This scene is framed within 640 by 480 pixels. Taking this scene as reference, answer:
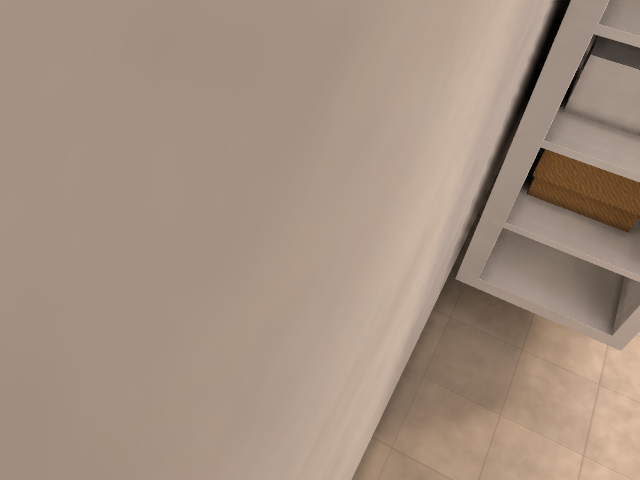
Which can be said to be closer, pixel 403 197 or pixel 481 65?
pixel 403 197

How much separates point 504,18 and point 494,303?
197.4cm

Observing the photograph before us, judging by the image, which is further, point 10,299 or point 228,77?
point 228,77

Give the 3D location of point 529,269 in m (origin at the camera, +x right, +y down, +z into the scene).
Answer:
(0.815, 0.115, 2.191)

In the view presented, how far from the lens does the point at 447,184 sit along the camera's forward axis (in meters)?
0.860

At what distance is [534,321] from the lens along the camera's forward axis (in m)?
2.444

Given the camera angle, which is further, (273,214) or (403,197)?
(403,197)

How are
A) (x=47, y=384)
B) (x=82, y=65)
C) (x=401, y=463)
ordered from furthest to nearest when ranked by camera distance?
(x=401, y=463), (x=47, y=384), (x=82, y=65)

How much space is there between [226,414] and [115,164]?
0.644 feet

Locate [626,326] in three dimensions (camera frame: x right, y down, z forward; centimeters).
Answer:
(106.4, 30.0, 195.6)

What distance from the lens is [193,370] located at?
229 millimetres

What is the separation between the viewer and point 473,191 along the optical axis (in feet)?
5.300

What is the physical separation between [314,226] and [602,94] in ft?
5.263

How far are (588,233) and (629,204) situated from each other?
15.3cm

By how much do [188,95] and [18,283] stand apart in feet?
0.205

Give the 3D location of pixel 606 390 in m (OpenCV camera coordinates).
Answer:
(1.147, 0.603, 2.256)

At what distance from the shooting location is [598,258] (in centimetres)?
181.8

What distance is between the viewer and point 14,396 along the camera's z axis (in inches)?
5.26

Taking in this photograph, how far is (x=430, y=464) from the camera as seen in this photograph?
6.672ft

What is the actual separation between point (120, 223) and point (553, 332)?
253.4 centimetres

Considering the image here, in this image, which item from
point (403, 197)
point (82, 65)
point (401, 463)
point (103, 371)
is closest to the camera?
point (82, 65)

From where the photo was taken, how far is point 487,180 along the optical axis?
87.71 inches

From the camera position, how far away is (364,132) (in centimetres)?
31.8
